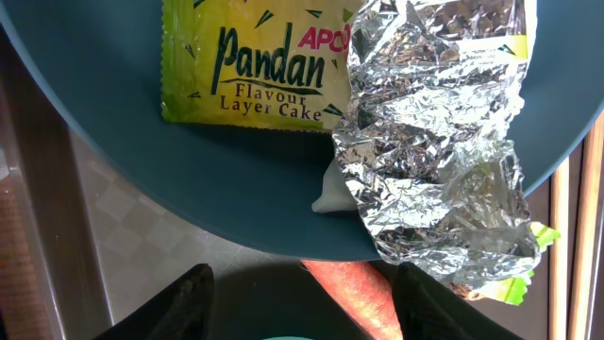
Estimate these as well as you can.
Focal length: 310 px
If the carrot seen at (349, 280) shifted slightly right in the frame, would the horizontal distance between the carrot seen at (349, 280) and the yellow-green wrapper seen at (254, 66) shrink?
=> no
If this photo were mirrored horizontally, would the yellow-green wrapper seen at (254, 66) appear to the left or right of the carrot seen at (349, 280)?
=> right
